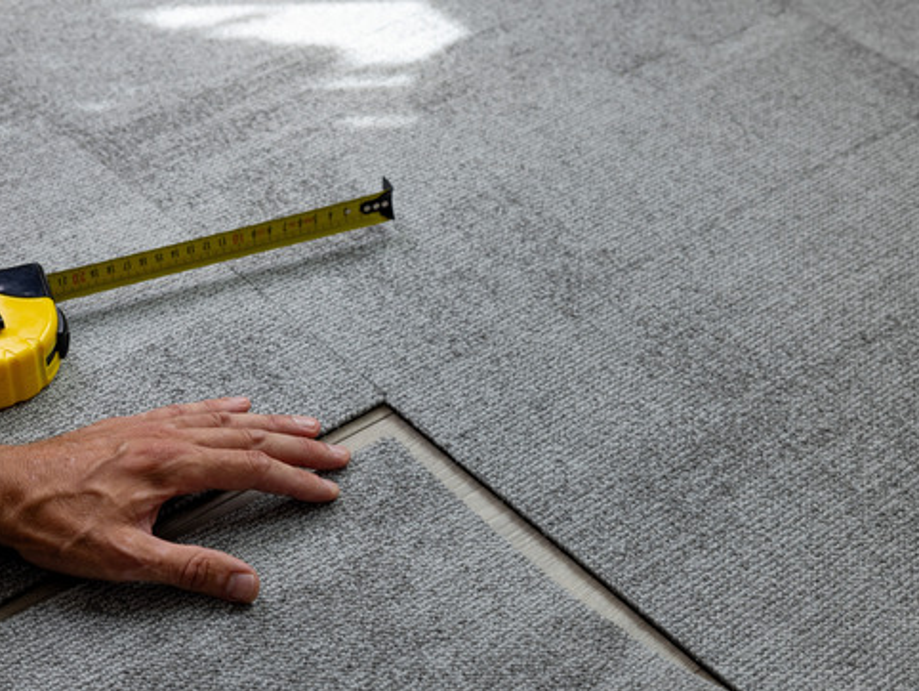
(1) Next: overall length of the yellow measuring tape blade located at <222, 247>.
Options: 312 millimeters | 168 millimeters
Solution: 168 millimeters
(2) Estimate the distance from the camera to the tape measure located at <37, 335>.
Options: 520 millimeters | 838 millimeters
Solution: 838 millimeters
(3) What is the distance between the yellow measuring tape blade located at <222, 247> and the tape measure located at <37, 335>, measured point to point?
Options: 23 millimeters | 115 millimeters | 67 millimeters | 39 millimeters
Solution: 115 millimeters
